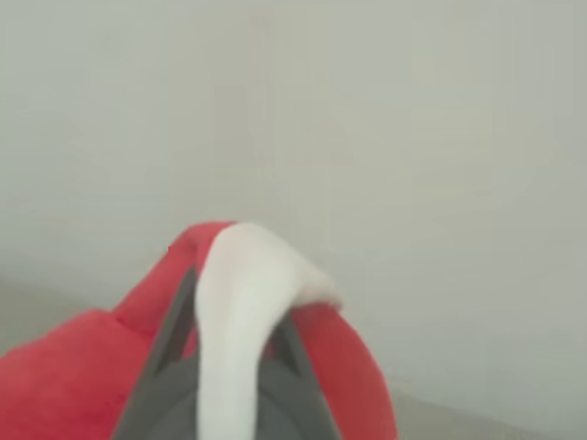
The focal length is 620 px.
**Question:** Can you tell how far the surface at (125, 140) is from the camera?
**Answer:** about 550 mm

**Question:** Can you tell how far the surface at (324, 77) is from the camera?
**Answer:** about 493 mm

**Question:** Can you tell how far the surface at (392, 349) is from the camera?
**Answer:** about 534 mm

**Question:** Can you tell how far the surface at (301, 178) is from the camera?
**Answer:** about 518 mm

